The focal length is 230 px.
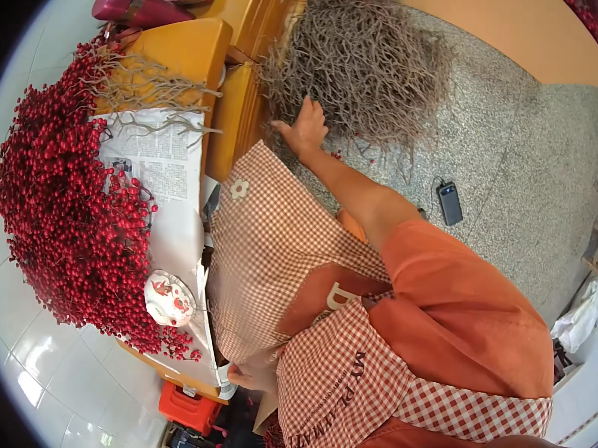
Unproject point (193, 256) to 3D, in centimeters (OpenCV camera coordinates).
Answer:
(-16.6, 5.0, 33.1)

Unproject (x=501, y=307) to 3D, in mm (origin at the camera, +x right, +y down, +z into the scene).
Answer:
(137, 59, 104)

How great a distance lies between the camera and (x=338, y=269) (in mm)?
366

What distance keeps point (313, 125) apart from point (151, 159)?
326mm

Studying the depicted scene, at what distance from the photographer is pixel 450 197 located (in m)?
0.658

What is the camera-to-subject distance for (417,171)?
682 millimetres

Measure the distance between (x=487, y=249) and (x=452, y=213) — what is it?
0.313m

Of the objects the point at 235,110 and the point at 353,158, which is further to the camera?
the point at 353,158

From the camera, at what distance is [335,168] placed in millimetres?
389

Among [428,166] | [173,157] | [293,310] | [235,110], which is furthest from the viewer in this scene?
[428,166]

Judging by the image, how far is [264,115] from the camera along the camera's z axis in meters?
0.573

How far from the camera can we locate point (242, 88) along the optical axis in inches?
15.83

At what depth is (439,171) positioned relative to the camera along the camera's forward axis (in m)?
0.666

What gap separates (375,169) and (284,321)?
0.555 metres

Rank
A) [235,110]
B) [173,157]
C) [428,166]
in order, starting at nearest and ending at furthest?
[173,157] → [235,110] → [428,166]

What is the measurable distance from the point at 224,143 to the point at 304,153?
179 mm

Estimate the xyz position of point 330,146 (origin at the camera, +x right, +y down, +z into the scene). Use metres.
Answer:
(0.098, -0.248, 0.701)

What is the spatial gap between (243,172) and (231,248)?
14.3 cm

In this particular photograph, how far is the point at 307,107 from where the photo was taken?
457mm

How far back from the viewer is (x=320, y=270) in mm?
360

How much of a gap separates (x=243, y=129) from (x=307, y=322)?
1.360ft

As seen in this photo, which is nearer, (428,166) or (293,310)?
(293,310)

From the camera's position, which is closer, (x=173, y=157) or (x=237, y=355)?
(x=173, y=157)
